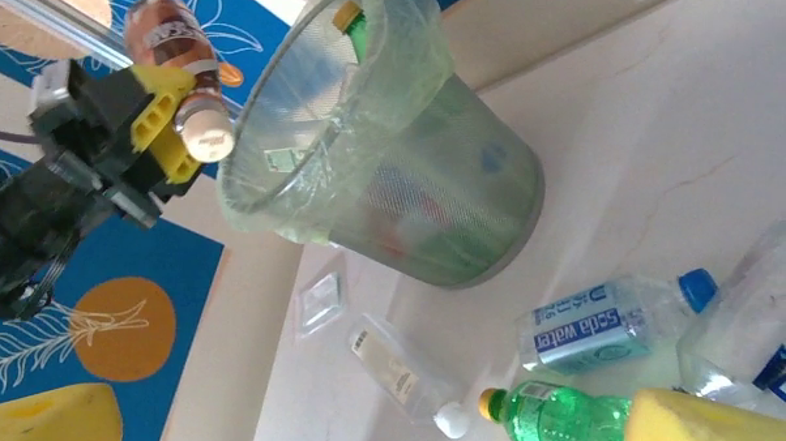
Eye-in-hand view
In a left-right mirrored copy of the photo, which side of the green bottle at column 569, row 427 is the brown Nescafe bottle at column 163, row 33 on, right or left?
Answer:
right
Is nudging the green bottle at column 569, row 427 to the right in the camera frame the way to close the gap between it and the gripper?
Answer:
no
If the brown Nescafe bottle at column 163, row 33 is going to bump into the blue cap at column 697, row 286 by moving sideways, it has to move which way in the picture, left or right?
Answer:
right
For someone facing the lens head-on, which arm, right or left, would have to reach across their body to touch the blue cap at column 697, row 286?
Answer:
right
